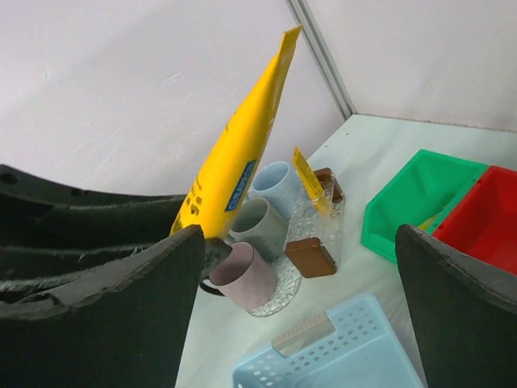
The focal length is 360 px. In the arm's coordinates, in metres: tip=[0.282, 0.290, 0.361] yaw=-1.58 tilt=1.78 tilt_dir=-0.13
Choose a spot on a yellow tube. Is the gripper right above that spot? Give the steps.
Yellow tube: pixel (227, 171)
Where the gripper would land: below the picture
Error right in the picture ≈ -0.018 m
Error up in the picture ≈ 0.020 m
Picture right, in the arm's axes = (cos(yaw), sin(yaw)) = (cos(-1.58), sin(-1.58)) = (-0.009, -1.000)
Picture up, in the arm's axes = (-sin(yaw), cos(yaw)) = (1.000, -0.009)
Move = error right × picture right + error up × picture up = -0.018 × (-0.009, -1.000) + 0.020 × (1.000, -0.009) = (0.020, 0.018) m
Goal = tip + move = (0.282, 0.290) + (0.020, 0.018) = (0.302, 0.308) m
Length of the move = √(0.020² + 0.018²) = 0.027 m
Lined up (within 0.02 m)? 0.027 ≥ 0.02, so no
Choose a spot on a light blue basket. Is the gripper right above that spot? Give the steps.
Light blue basket: pixel (341, 351)
Where the gripper would land: below the picture
Error right in the picture ≈ -0.118 m
Error up in the picture ≈ 0.141 m
Picture right, in the arm's axes = (cos(yaw), sin(yaw)) = (cos(-1.58), sin(-1.58)) = (-0.009, -1.000)
Picture up, in the arm's axes = (-sin(yaw), cos(yaw)) = (1.000, -0.009)
Move = error right × picture right + error up × picture up = -0.118 × (-0.009, -1.000) + 0.141 × (1.000, -0.009) = (0.142, 0.117) m
Goal = tip + move = (0.282, 0.290) + (0.142, 0.117) = (0.424, 0.407) m
Length of the move = √(0.142² + 0.117²) = 0.184 m
Lined up (within 0.02 m)? 0.184 ≥ 0.02, so no
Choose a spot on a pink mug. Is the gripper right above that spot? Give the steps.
Pink mug: pixel (244, 278)
Where the gripper would land: below the picture
Error right in the picture ≈ -0.237 m
Error up in the picture ≈ 0.255 m
Picture right, in the arm's axes = (cos(yaw), sin(yaw)) = (cos(-1.58), sin(-1.58)) = (-0.009, -1.000)
Picture up, in the arm's axes = (-sin(yaw), cos(yaw)) = (1.000, -0.009)
Move = error right × picture right + error up × picture up = -0.237 × (-0.009, -1.000) + 0.255 × (1.000, -0.009) = (0.257, 0.235) m
Goal = tip + move = (0.282, 0.290) + (0.257, 0.235) = (0.539, 0.525) m
Length of the move = √(0.257² + 0.235²) = 0.348 m
Lined up (within 0.02 m)? 0.348 ≥ 0.02, so no
